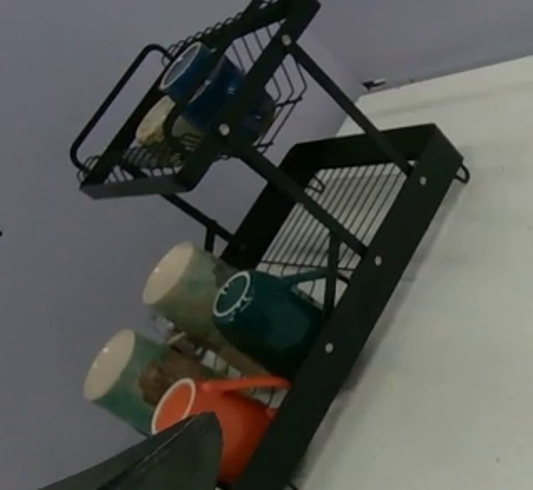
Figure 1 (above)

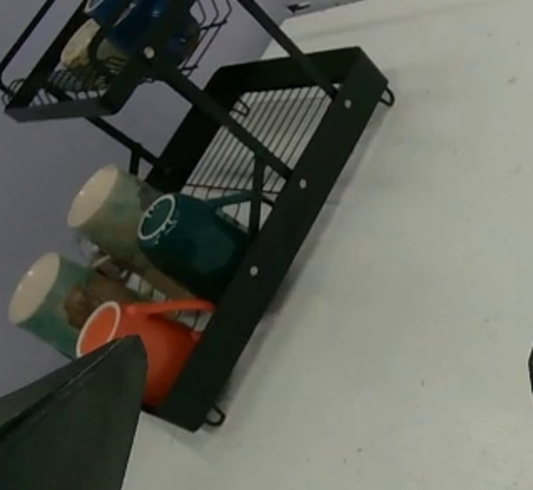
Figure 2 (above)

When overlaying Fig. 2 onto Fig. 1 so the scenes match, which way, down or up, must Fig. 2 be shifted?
down
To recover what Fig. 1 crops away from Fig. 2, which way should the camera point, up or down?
down
